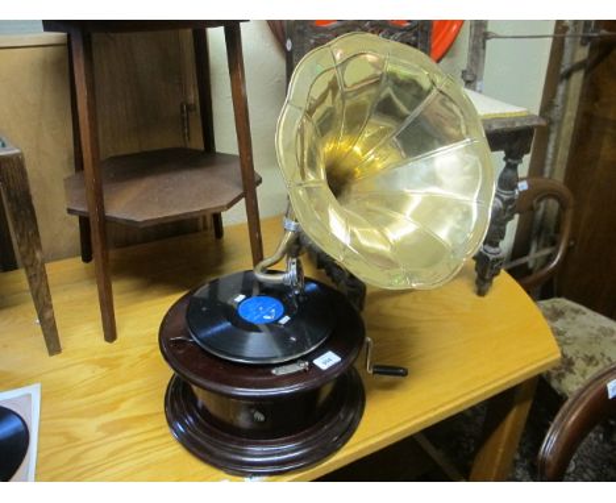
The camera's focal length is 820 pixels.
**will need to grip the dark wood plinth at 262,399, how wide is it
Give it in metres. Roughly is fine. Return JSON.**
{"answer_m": 0.3}

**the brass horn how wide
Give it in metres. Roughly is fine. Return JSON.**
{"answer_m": 0.5}

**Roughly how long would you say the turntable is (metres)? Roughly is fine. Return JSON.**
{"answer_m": 0.8}

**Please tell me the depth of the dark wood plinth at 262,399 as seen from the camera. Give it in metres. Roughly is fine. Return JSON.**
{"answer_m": 1.2}

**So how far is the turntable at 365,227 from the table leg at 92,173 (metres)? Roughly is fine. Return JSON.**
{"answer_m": 0.5}

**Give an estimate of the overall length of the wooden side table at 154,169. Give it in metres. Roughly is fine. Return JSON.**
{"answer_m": 0.6}

